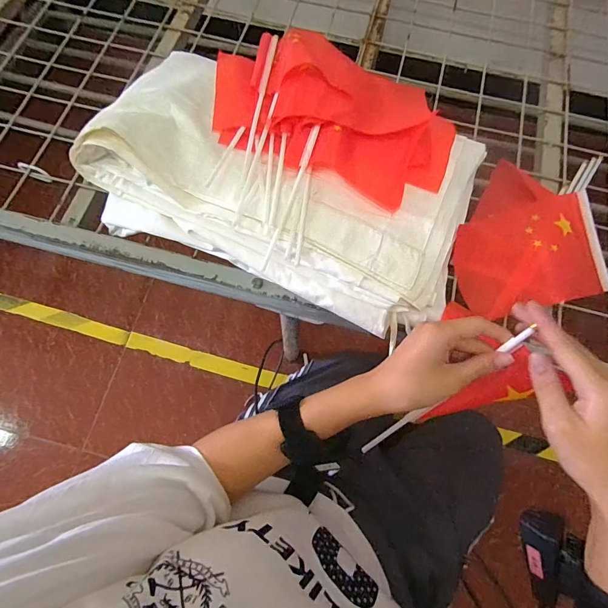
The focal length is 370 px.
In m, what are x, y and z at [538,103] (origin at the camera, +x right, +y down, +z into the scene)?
(0.368, -0.315, 0.585)

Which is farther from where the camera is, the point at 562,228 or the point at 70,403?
the point at 70,403

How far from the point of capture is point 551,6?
0.655 metres

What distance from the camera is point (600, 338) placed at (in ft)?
1.535

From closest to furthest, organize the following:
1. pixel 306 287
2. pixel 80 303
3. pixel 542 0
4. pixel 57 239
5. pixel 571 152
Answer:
pixel 306 287
pixel 57 239
pixel 571 152
pixel 542 0
pixel 80 303

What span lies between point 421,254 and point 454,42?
0.443 m

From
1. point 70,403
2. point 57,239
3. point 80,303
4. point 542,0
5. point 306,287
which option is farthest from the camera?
point 80,303

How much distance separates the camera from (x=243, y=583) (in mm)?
227

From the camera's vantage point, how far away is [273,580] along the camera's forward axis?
0.803 ft

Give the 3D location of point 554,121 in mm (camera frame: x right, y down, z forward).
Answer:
(381, -278, 567)

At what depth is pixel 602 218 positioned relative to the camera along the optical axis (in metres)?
0.511

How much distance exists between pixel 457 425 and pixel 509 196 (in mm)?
407

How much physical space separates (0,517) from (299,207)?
1.130ft

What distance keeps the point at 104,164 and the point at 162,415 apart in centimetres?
58.1

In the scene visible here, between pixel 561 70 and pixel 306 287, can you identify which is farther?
pixel 561 70

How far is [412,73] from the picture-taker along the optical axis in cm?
59.5

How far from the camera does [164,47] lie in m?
0.603

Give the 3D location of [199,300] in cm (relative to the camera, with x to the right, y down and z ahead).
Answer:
(-25.5, -1.0, 91.4)

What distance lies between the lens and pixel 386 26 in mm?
625

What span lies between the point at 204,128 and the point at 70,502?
1.284ft

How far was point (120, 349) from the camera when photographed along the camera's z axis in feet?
2.885

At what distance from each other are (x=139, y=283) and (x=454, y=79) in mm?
793

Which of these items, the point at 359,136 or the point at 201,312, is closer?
the point at 359,136
